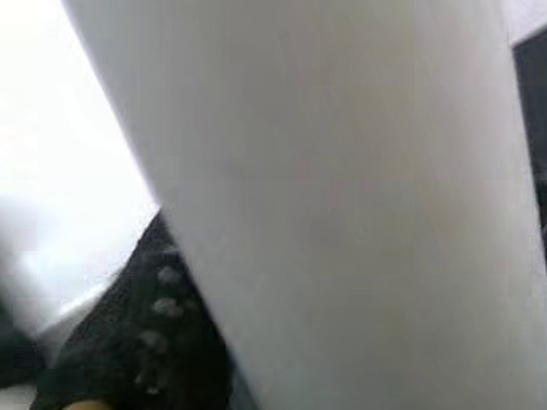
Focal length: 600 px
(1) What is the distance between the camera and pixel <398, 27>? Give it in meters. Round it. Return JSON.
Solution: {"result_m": 0.05}
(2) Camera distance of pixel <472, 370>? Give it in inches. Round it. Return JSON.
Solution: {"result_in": 2}
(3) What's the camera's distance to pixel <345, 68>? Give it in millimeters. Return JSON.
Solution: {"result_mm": 51}
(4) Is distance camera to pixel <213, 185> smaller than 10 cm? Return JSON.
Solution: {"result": true}
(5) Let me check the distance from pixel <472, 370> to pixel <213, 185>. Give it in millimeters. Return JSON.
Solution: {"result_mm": 30}
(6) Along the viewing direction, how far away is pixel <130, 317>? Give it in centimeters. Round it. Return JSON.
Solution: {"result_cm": 6}
